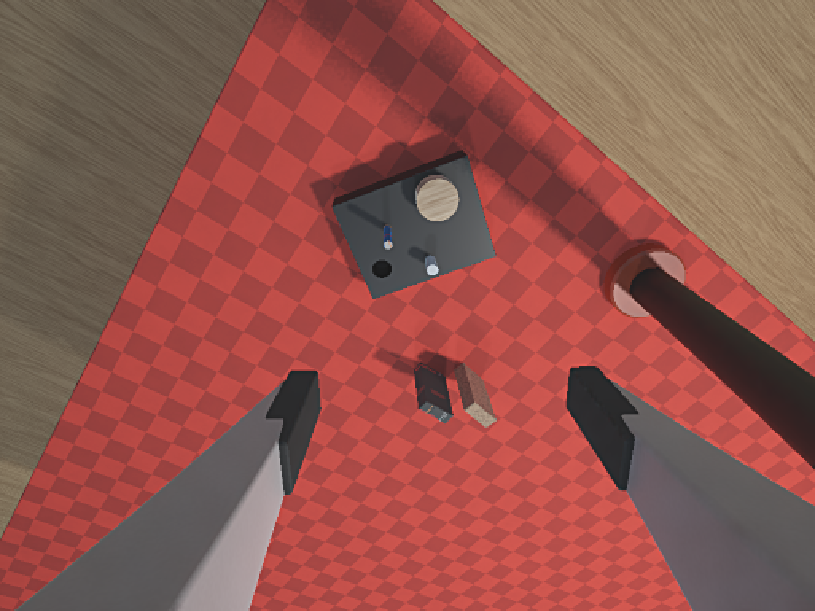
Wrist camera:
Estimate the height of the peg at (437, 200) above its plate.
2.1 cm

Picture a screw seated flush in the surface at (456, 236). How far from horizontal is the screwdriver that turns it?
90°

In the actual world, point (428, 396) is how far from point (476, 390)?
6.5 cm

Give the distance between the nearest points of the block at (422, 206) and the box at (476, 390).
14.4 cm

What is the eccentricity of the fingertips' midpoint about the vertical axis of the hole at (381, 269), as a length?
10.5 cm

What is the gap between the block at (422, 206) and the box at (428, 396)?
12.2 cm

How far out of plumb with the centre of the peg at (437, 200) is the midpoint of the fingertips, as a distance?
4.3 cm

